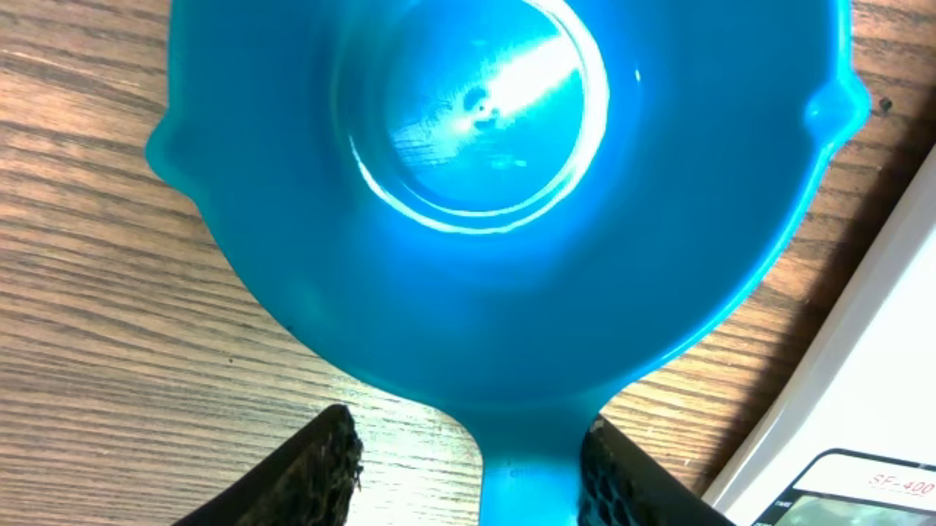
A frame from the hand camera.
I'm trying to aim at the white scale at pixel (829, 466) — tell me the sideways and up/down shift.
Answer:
100 mm right and 34 mm down, then it's aligned.
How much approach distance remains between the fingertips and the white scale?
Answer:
21 mm along the approach axis.
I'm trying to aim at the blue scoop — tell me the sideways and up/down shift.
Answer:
Roughly 8 mm right and 43 mm up.
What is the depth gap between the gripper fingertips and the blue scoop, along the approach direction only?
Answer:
32 mm.
